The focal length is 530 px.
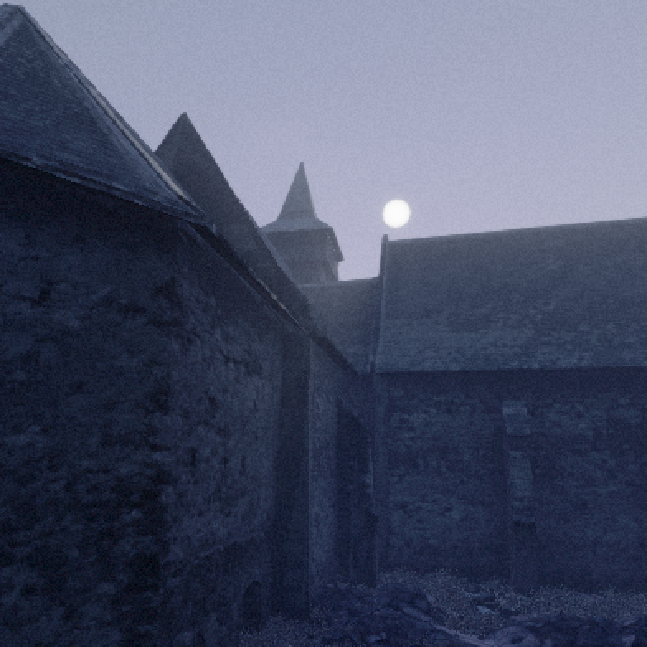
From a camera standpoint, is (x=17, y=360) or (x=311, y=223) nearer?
(x=17, y=360)

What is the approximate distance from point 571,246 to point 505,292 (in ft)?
11.4

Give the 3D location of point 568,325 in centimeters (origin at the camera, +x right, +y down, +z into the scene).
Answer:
(819, 18, 1900)

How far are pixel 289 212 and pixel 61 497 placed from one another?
24.7 m

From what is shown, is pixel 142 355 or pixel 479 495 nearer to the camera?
pixel 142 355

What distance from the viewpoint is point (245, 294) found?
33.9 ft

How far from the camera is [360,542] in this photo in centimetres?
1546

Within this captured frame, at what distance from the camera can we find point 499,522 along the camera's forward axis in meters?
17.0

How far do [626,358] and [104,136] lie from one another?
53.0 feet

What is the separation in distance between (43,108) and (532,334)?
1633cm

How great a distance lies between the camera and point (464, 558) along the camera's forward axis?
16843mm

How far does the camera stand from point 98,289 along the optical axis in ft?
21.7

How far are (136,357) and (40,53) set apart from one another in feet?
18.3

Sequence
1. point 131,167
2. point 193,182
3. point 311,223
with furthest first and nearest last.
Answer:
1. point 311,223
2. point 193,182
3. point 131,167

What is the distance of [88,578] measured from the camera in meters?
5.79

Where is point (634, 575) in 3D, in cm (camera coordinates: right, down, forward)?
(902, 743, 1598)

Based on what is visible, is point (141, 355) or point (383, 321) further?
point (383, 321)

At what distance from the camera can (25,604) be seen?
210 inches

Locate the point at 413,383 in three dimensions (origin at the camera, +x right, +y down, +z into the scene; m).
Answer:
(3.02, 2.14, 18.54)

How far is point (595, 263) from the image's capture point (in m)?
20.9

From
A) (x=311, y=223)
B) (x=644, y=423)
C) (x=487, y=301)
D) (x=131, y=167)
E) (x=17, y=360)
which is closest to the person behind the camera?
(x=17, y=360)

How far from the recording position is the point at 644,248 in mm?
21065

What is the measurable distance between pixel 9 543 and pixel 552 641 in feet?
34.4
